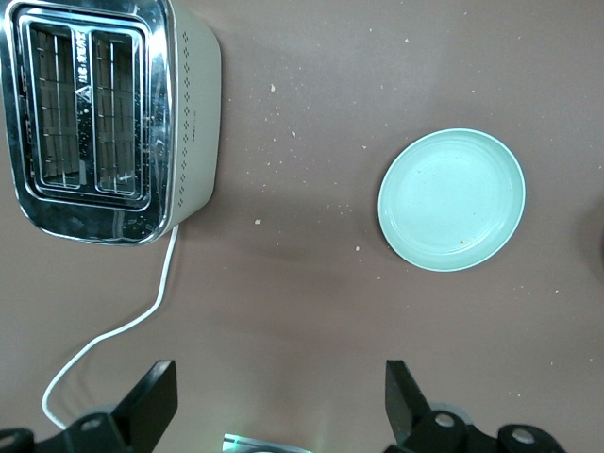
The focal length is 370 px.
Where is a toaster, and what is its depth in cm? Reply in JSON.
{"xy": [111, 80], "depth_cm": 33.5}
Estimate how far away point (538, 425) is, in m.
0.619
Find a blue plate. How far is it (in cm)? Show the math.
Pixel: (451, 192)
Opposite edges: (398, 253), (504, 146)
Size in pixels = √((504 - 398)² + (253 - 146)²) = 151 px
True size ≈ 19.8 cm
Distance = focal length · true size / size in pixels = 370 · 19.8 / 151 = 48.5 cm
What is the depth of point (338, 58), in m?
0.470
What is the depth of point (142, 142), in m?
0.327
